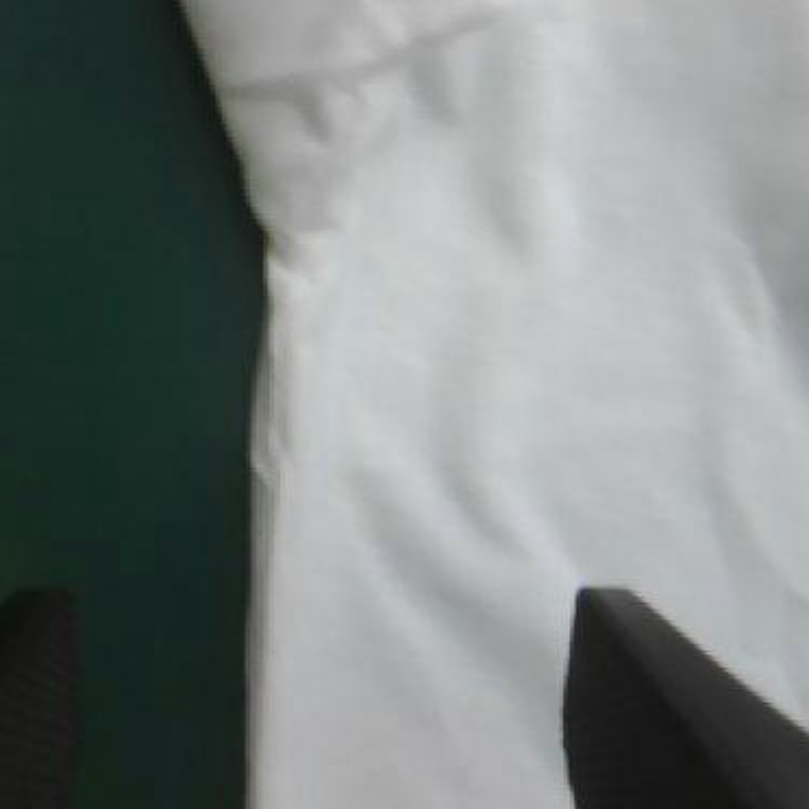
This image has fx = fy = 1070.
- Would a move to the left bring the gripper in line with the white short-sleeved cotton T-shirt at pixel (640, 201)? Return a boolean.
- false
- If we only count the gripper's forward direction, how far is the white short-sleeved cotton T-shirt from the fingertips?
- 125 millimetres
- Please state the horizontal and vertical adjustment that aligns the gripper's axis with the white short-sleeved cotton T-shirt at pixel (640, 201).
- 67 millimetres to the right, 27 millimetres up
